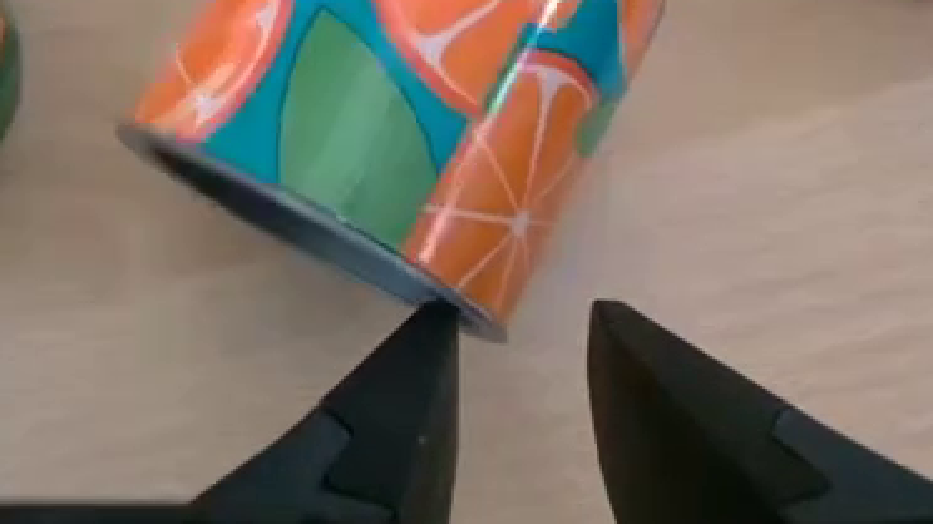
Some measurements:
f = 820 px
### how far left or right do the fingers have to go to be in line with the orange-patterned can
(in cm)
left by 1.6

